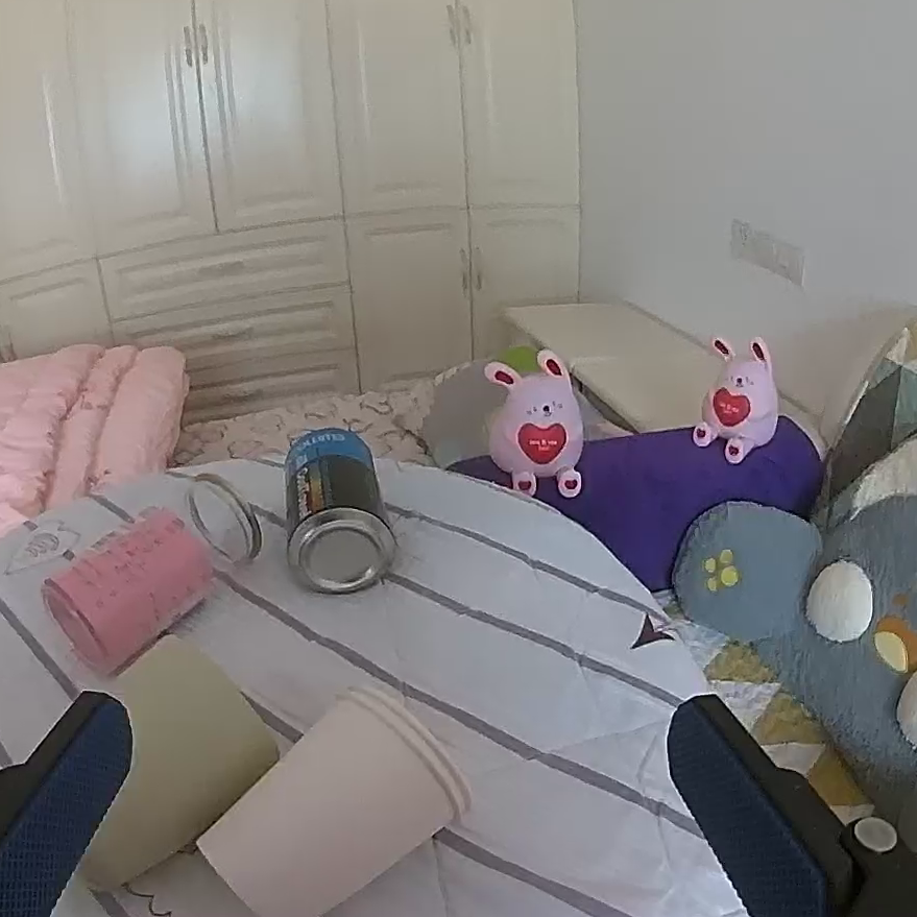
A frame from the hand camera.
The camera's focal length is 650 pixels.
Question: Were both items moved onto the same ray from the camera without changing their distances, which would be the occluder, the white paper cup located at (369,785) or the pink tumbler?
Answer: the white paper cup

Question: If the picture were mirrored top-to-bottom, would the white paper cup then sit nearer the top edge than the pink tumbler?
Answer: yes

Question: If the picture loses rows of pixels from its bottom, does the white paper cup outlast the pink tumbler?
Answer: no

Question: Is a left pan the correct fix for the pink tumbler being off-centre?
Answer: yes

Question: If a finger tracing straight across the picture must touch the white paper cup before the pink tumbler, does it start from the right or left?
Answer: right

Question: In a depth visualization where nearer surfaces are drawn brighter, which would appear darker, the pink tumbler or the white paper cup?
Answer: the pink tumbler

